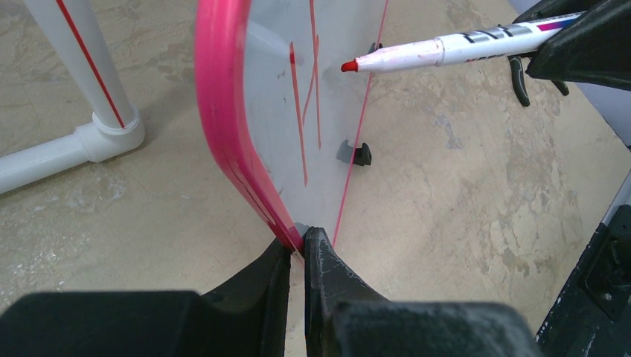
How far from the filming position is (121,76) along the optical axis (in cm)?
31.7

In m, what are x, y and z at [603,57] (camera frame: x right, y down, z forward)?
(0.100, -0.043, 0.111)

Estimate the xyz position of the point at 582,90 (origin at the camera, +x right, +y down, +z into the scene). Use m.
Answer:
(0.500, -0.174, 0.604)

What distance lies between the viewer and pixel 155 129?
1.023 feet

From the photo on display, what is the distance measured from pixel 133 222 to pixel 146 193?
0.03 meters

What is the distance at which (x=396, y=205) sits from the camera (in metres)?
0.38

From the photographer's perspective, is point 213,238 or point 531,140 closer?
point 213,238

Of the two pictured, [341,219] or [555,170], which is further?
[555,170]

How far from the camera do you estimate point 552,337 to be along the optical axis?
39.7 centimetres

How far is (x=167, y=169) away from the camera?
11.99 inches

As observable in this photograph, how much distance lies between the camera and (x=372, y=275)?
0.34 meters

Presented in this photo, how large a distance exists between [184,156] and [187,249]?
0.09 m

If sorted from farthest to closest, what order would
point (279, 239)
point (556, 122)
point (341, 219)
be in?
point (556, 122), point (341, 219), point (279, 239)

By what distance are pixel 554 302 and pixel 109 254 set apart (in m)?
0.52

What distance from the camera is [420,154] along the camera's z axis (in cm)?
41.8

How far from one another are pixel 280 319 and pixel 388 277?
29.6 cm

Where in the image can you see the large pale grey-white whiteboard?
(219,111)

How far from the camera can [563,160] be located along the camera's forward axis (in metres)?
0.52
